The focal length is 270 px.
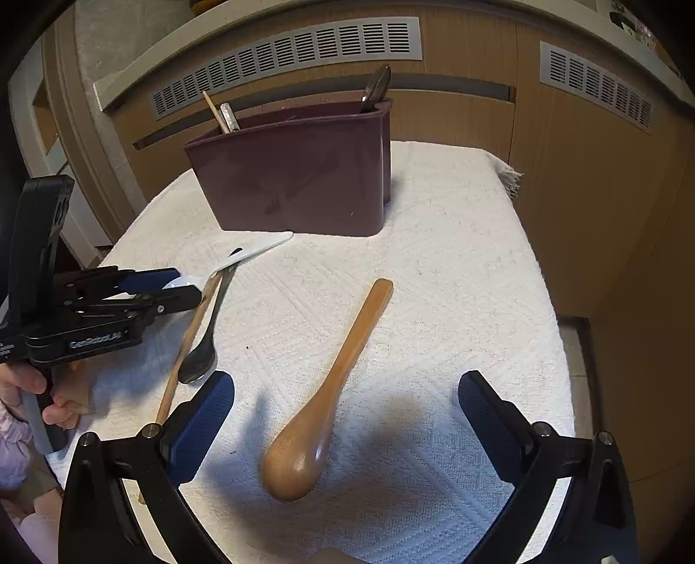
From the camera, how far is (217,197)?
0.226m

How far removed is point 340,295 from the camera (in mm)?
183

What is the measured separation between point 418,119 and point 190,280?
40.0cm

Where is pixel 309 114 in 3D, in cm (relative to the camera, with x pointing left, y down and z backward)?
(3.5, -17.2, -21.2)

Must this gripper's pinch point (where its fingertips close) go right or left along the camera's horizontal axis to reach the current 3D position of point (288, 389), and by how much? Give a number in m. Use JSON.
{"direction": "left", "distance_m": 0.033}

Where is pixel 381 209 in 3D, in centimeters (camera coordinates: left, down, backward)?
(-2.9, -7.0, -21.1)

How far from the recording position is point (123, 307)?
0.121 metres

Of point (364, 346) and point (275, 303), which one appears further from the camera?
point (275, 303)

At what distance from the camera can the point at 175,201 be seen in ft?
1.148

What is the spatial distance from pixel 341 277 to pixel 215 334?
10.1 cm

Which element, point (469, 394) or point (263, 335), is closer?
point (469, 394)

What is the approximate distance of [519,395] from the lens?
0.120 metres

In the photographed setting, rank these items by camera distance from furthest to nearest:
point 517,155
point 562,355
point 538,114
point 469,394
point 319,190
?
1. point 517,155
2. point 538,114
3. point 319,190
4. point 562,355
5. point 469,394

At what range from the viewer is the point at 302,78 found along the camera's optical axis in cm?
33.4

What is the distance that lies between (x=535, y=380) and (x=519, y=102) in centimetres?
41.8

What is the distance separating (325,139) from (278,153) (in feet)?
0.130

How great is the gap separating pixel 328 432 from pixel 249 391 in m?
0.054

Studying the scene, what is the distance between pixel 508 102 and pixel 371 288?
1.312ft

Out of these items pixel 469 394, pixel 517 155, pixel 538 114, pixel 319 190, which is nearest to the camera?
pixel 469 394

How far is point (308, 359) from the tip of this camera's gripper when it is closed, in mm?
34

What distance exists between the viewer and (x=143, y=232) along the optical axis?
0.305m

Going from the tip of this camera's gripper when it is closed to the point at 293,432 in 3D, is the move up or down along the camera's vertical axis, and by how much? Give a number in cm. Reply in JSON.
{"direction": "down", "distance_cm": 3.1}

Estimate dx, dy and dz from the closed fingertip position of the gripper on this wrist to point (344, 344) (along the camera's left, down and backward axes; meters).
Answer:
(0.002, -0.008, -0.022)

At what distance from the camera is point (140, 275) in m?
0.173

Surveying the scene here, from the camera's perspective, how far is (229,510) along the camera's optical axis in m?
0.096

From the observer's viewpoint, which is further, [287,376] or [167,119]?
[167,119]

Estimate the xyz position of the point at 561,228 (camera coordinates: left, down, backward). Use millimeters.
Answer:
(-446, -136, -407)
